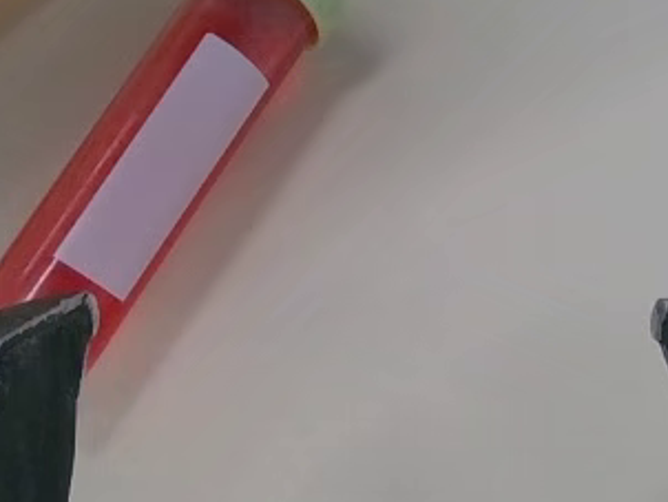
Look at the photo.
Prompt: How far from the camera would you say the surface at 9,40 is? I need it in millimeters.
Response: 203

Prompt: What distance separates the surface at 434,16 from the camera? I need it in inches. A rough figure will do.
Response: 9

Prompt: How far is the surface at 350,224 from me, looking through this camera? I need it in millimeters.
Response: 210

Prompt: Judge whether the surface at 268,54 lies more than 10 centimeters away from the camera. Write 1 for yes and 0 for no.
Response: 1

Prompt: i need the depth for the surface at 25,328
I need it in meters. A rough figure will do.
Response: 0.08

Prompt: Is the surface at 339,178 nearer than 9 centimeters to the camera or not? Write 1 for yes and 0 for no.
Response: 0

